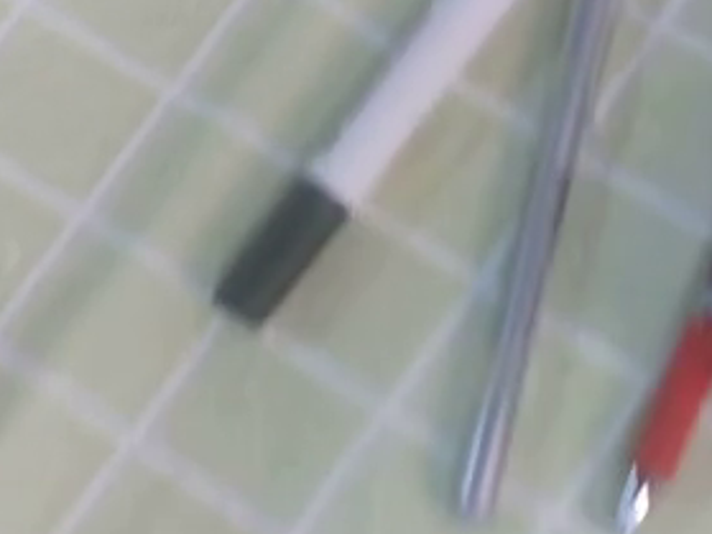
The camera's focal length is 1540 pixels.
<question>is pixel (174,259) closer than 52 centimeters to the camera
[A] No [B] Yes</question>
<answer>B</answer>
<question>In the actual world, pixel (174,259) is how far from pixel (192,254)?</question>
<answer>0.5 centimeters</answer>
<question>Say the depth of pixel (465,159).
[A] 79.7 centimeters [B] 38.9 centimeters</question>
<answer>B</answer>
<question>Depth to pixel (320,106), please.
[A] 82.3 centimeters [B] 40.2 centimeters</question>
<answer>B</answer>
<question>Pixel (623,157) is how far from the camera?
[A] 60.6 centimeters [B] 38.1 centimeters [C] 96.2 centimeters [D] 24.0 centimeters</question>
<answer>B</answer>
